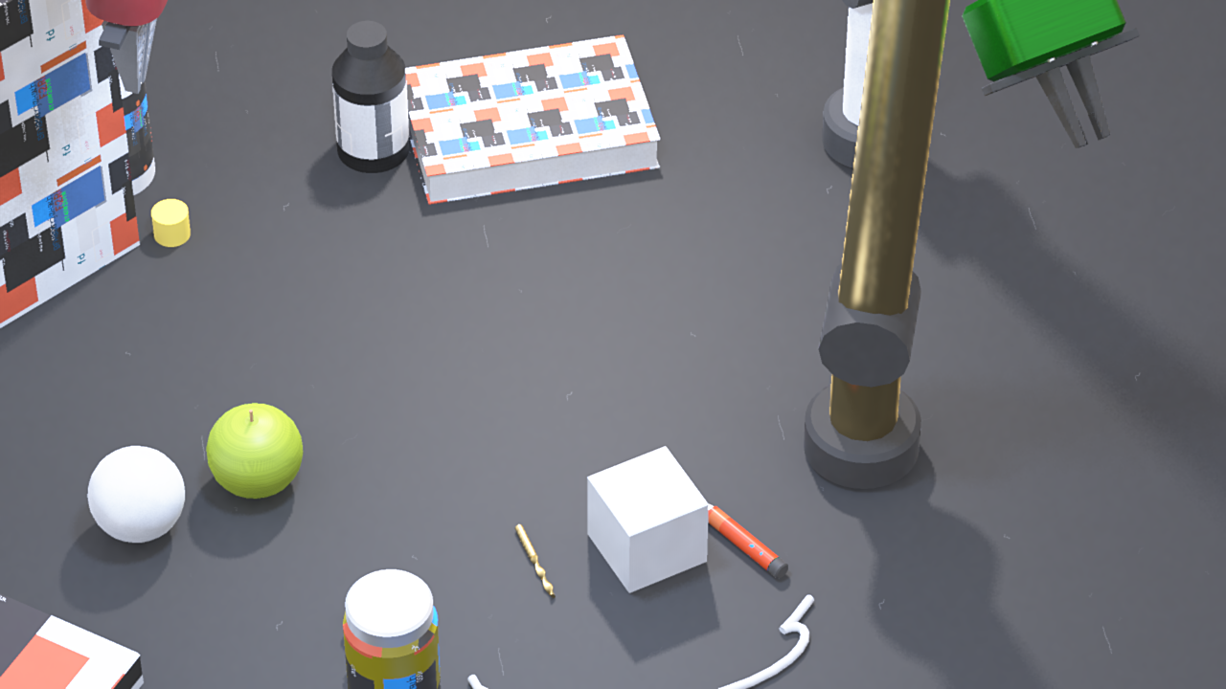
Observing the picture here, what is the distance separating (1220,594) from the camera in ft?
8.642

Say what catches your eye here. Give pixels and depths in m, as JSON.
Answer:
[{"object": "block", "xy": [647, 519], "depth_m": 2.600}, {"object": "bottle", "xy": [370, 101], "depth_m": 2.872}]

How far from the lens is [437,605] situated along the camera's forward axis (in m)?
2.626

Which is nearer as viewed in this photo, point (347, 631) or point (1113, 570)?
point (347, 631)

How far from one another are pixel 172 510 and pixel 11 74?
32.6 cm

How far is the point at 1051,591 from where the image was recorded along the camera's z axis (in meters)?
2.635

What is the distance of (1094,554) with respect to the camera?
2659 millimetres

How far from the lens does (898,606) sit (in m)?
2.626

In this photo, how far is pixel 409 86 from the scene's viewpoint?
2949mm

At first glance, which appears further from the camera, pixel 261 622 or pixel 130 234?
pixel 130 234

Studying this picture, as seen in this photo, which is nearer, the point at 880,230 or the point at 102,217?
the point at 880,230

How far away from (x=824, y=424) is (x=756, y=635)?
0.175m

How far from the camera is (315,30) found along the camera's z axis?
3.040m

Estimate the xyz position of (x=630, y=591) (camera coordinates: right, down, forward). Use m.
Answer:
(0.012, 0.170, 2.633)

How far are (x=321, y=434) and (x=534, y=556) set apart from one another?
19.5 cm

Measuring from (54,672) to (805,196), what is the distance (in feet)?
2.339

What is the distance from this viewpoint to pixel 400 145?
9.580 ft

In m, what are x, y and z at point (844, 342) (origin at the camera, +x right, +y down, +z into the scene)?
(0.157, -0.002, 2.603)
